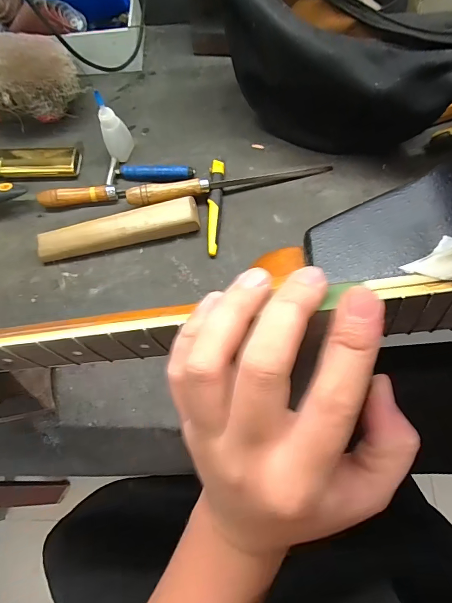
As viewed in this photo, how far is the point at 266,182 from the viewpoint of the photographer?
0.424 metres

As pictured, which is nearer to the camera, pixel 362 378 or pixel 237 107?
pixel 362 378

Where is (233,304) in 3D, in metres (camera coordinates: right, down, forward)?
(0.004, 0.002, 0.170)

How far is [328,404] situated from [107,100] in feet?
1.651

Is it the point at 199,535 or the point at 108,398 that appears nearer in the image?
the point at 199,535

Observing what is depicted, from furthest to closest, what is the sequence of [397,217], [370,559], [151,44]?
[151,44]
[370,559]
[397,217]

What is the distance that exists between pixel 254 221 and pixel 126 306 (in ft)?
0.552

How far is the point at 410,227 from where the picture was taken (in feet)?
0.662

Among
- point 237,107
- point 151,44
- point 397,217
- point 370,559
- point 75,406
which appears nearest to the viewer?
point 397,217

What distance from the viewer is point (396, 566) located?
39.0cm

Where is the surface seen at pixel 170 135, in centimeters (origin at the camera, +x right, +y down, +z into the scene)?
(-7.0, -20.8, 46.1)

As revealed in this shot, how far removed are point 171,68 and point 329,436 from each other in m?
0.526

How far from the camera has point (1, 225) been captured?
0.433 m

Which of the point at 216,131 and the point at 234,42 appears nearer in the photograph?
the point at 234,42

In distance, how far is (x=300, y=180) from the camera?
0.425m

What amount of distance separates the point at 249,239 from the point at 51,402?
0.258 metres

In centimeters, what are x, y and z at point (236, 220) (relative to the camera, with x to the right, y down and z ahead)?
(1.2, -9.1, 41.3)

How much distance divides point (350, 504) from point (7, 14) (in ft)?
1.978

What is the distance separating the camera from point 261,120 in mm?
438

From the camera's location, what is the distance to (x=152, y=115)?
0.475 metres

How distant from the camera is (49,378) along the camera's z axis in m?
0.349

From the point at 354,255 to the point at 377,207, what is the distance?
0.035 metres

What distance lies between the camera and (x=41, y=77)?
41.6 centimetres
